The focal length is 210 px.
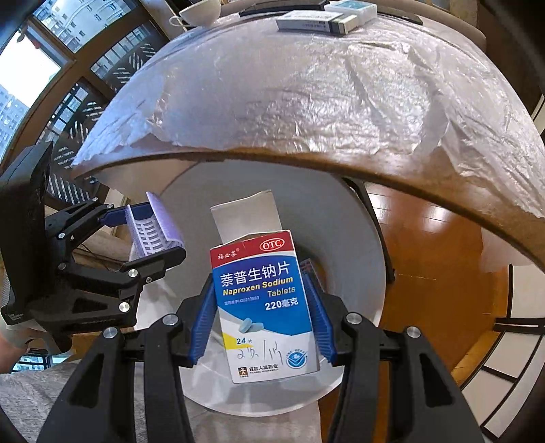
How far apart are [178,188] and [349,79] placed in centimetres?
22.0

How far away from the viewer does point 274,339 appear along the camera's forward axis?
0.09 metres

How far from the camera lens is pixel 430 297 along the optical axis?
0.70m

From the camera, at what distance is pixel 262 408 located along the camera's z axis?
0.14 meters

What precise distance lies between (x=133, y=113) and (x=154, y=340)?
273 mm

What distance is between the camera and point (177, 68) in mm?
212

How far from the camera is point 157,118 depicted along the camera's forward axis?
6.74 inches

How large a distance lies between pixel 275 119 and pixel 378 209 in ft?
3.17

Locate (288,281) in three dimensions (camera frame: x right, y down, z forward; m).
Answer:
(0.013, 0.025, 0.099)

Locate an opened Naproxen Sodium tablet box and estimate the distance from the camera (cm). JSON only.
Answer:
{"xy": [266, 306], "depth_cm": 9.7}

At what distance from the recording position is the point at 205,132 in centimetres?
13.9

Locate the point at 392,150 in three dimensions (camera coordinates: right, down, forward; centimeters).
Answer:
(7.1, -4.4, 9.3)

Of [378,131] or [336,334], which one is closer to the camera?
[336,334]

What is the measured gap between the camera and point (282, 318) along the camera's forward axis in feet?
0.31

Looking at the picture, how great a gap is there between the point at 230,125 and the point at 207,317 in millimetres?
122

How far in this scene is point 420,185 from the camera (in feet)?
0.28

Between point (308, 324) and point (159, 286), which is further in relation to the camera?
point (159, 286)

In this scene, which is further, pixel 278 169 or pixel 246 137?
pixel 278 169
